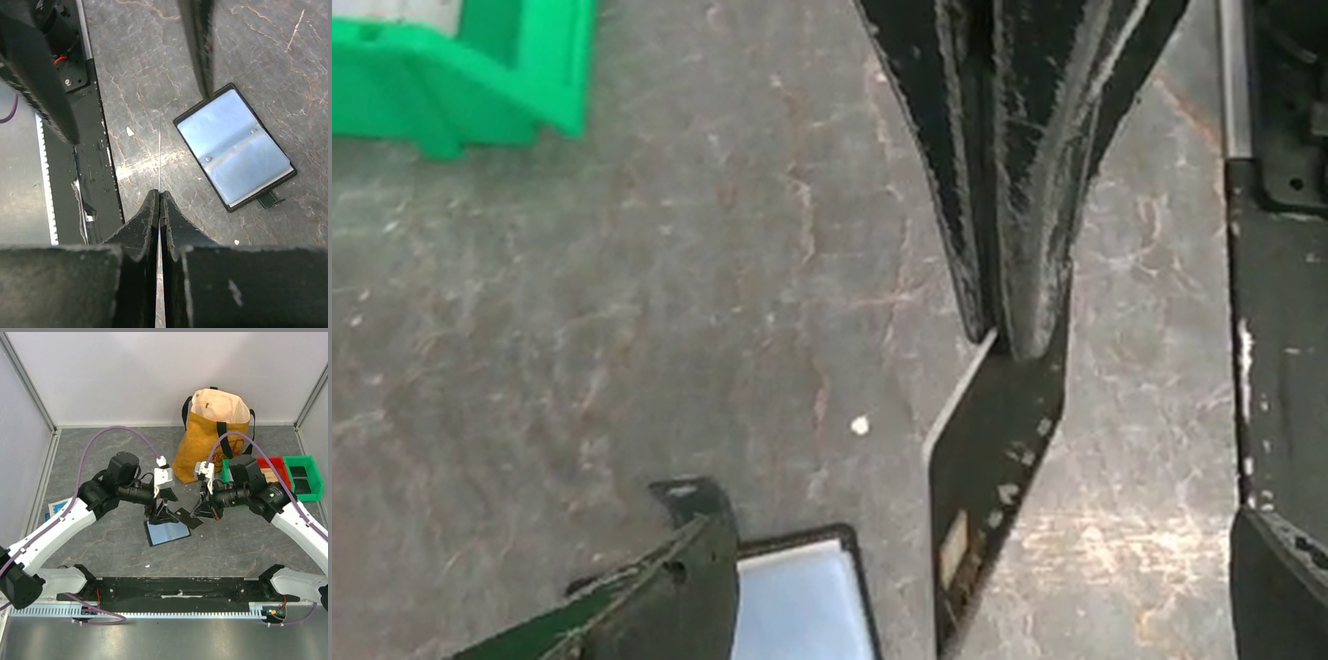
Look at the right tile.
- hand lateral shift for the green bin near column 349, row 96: left: 23.5 cm
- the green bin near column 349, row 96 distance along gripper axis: 25.9 cm
